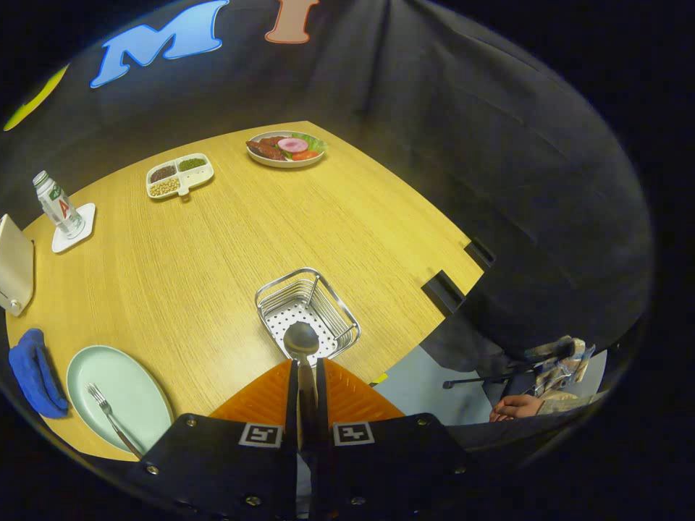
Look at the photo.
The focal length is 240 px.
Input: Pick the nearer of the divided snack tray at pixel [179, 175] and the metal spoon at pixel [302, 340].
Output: metal spoon
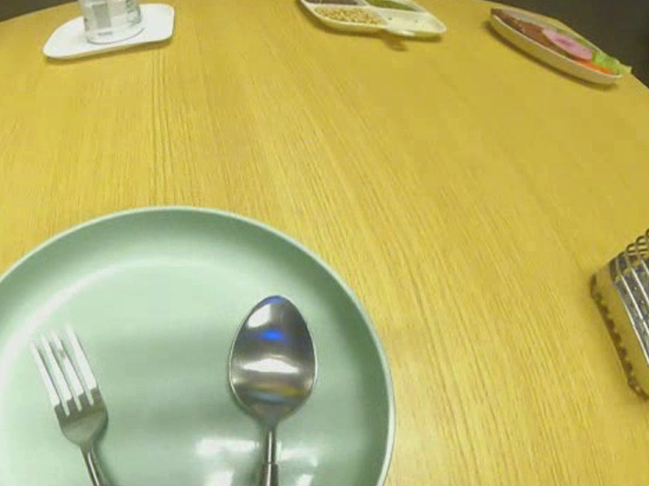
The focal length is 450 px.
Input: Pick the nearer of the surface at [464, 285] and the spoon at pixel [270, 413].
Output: spoon at pixel [270, 413]
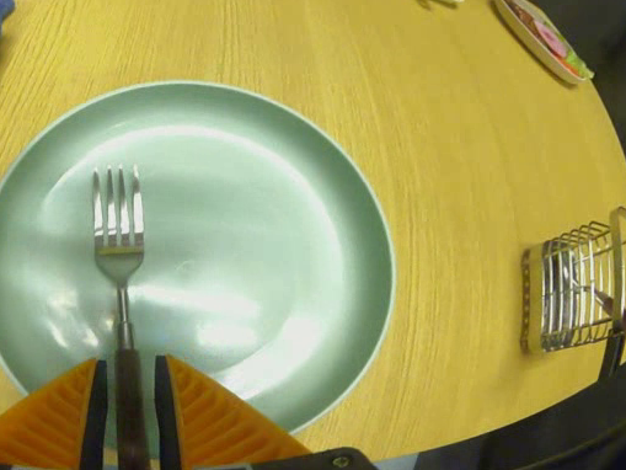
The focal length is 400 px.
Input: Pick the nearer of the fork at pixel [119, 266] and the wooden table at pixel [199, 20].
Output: fork
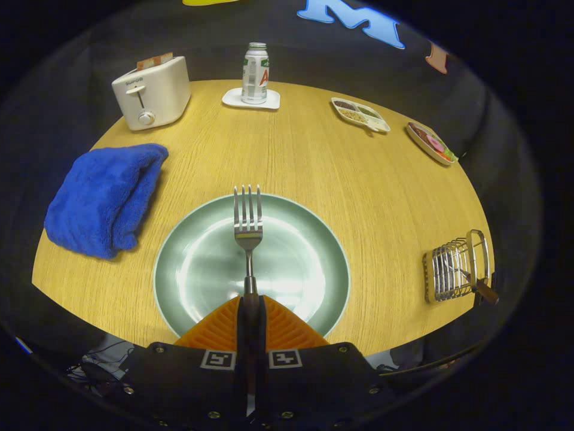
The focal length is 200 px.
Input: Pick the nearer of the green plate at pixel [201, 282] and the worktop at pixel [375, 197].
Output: green plate
